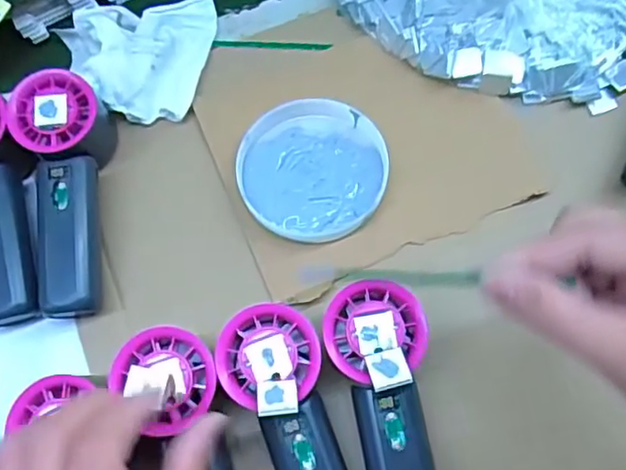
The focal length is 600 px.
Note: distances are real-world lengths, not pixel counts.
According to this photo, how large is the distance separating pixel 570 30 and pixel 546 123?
64mm

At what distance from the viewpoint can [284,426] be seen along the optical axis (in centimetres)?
32.6

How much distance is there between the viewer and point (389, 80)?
0.444 metres

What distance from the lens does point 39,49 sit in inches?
18.78

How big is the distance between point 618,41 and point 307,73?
221 mm

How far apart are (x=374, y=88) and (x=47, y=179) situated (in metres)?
0.236

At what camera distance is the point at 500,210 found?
40.3 centimetres

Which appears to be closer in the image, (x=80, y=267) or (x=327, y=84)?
(x=80, y=267)

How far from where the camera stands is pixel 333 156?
41.7cm

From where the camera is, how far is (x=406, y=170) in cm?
42.6

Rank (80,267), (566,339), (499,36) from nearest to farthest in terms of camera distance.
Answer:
1. (566,339)
2. (80,267)
3. (499,36)

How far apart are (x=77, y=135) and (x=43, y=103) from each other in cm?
3.0

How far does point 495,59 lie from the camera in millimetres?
422

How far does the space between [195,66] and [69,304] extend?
0.637ft

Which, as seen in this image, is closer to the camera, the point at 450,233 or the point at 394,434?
the point at 394,434

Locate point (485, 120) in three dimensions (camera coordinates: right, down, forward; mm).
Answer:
(125, -82, 431)

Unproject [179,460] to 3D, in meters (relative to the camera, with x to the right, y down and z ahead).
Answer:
(-0.060, 0.102, 0.269)

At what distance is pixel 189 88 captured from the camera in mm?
437

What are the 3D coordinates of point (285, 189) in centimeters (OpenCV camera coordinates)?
(-1.9, -3.1, 40.6)

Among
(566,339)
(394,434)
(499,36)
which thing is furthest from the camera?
(499,36)

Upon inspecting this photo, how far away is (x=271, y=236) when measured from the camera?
0.401 m

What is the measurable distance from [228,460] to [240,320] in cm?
7.8

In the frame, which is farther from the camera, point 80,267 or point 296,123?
point 296,123
